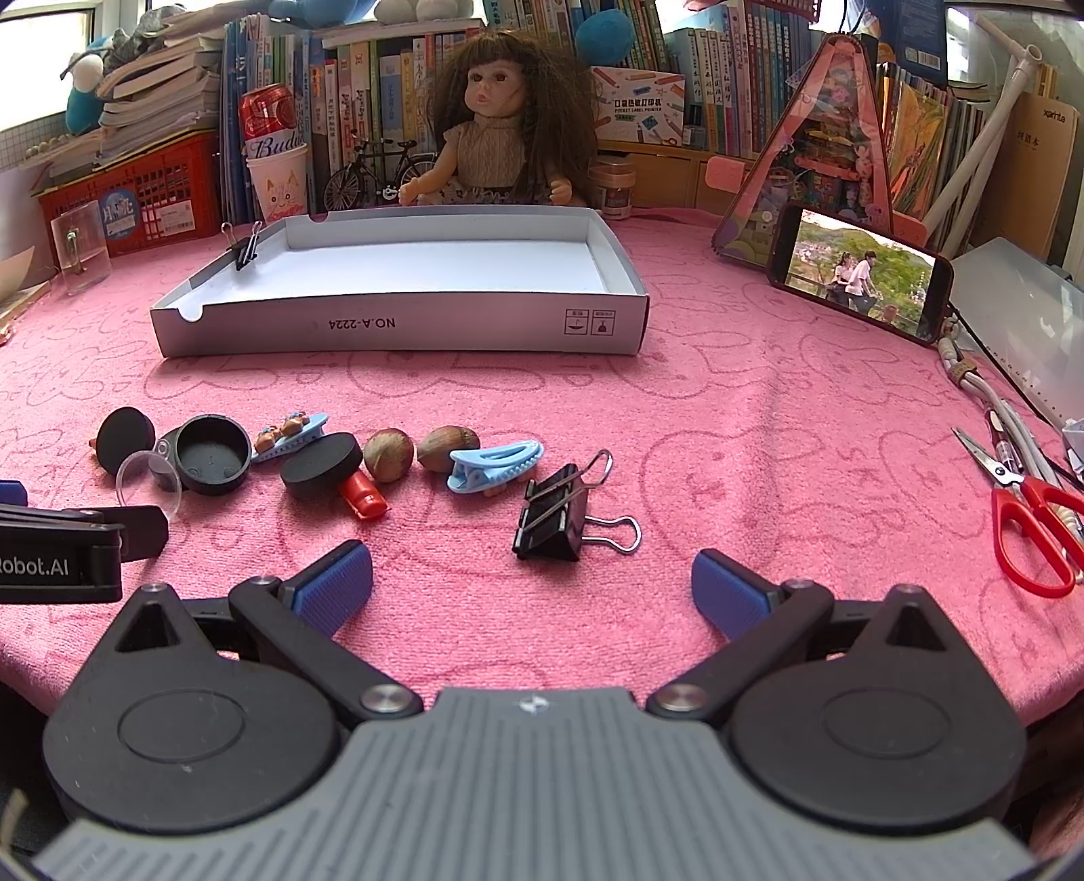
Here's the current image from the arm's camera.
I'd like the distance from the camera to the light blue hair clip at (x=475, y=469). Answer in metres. About 0.178 metres from the camera.
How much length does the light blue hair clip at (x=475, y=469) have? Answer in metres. Approximately 0.033 metres.
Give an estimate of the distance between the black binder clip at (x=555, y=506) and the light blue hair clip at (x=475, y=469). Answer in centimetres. About 3.4 centimetres.
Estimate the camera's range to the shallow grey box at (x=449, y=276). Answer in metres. It's 0.362 metres away.
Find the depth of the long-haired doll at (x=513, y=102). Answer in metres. Depth: 0.440 metres.
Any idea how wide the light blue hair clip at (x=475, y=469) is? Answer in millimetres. Just about 17 millimetres.
